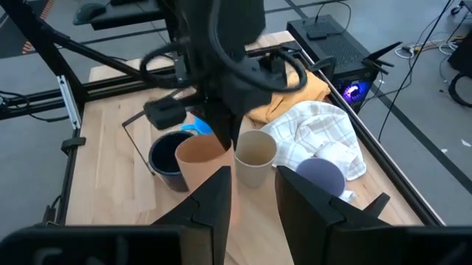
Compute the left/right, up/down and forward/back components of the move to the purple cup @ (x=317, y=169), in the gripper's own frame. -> 12.8 centimeters to the right, then 14.0 centimeters down, then 25.9 centimeters forward
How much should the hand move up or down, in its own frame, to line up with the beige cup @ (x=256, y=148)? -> 13.8 centimeters down
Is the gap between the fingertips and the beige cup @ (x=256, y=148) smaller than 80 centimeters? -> yes
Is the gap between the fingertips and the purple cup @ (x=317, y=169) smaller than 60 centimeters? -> yes
